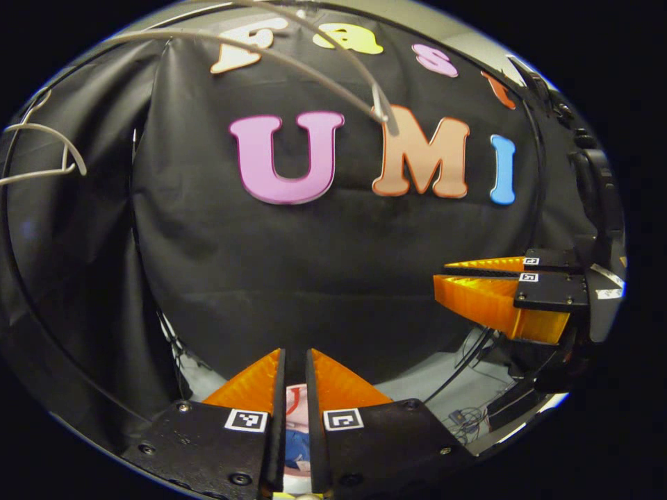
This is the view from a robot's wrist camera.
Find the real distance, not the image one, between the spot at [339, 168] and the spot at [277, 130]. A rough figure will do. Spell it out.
twenty-one centimetres
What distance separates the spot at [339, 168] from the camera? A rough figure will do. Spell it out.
fifty-five centimetres
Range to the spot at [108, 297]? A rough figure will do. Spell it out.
thirty-five centimetres
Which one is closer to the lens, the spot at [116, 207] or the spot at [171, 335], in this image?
the spot at [116, 207]
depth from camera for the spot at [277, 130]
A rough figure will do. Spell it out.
fifty-one centimetres
